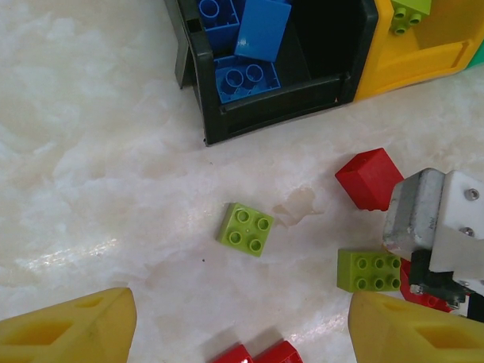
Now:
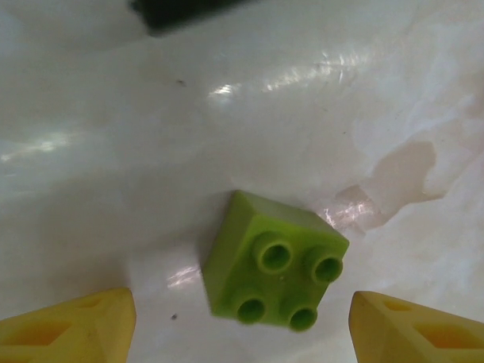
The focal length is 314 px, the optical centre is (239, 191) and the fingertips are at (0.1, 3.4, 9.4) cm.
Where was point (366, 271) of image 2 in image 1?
[291, 246]
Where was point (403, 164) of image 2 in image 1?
[300, 197]
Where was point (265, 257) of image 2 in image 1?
[239, 215]
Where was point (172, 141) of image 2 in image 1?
[206, 183]
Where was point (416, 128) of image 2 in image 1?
[303, 181]
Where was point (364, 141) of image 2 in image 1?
[281, 186]
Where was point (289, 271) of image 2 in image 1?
[249, 225]
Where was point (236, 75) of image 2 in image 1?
[230, 160]
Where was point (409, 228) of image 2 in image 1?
[309, 227]
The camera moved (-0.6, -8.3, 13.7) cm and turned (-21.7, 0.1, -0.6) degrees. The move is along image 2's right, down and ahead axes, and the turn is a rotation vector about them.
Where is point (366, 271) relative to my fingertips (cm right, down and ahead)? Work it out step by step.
In image 1: (291, 246)
Lens distortion: small
With the camera's turn undone = (291, 246) rotated by (21.7, -0.1, 0.6) degrees = (291, 126)
Disparity in y = 126 − 271 = -145 px
Pixels from centre = 126 − 191 = -65 px
Depth = (focal length × move down − pixels from centre × move ahead) / disparity = (314 × (-8.3) − (-65) × 13.7) / (-145) = (-2606.2 − (-890.5)) / (-145) = -1715.7 / (-145) = 11.8 cm
Right of the camera = (x − centre x) × depth / focal length = (366 − 239) × 11.8 / 314 = 4.8 cm
Down from the camera = (y − centre y) × depth / focal length = (271 − 191) × 11.8 / 314 = 3.0 cm
Offset = (right, down, depth) − fingertips = (4.8, 3.0, 11.8) − (0.1, 3.4, 9.4) = (4.7, -0.4, 2.4) cm
Would closing now pinch that exact spot? no
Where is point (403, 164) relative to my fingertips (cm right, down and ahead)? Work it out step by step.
In image 1: (300, 197)
Lens distortion: small
With the camera's turn undone = (300, 197) rotated by (21.7, -0.1, 0.6) degrees = (304, 74)
Disparity in x = 304 − 403 = -99 px
Pixels from centre = 304 − 239 = 65 px
Depth = (focal length × move right − pixels from centre × move ahead) / disparity = (314 × (-0.6) − 65 × 13.7) / (-99) = (-188.4 − 890.5) / (-99) = -1078.9 / (-99) = 10.9 cm
Right of the camera = (x − centre x) × depth / focal length = (403 − 239) × 10.9 / 314 = 5.7 cm
Down from the camera = (y − centre y) × depth / focal length = (164 − 191) × 10.9 / 314 = -0.9 cm
Offset = (right, down, depth) − fingertips = (5.7, -0.9, 10.9) − (0.1, 3.4, 9.4) = (5.6, -4.3, 1.5) cm
Would closing now pinch that exact spot? no
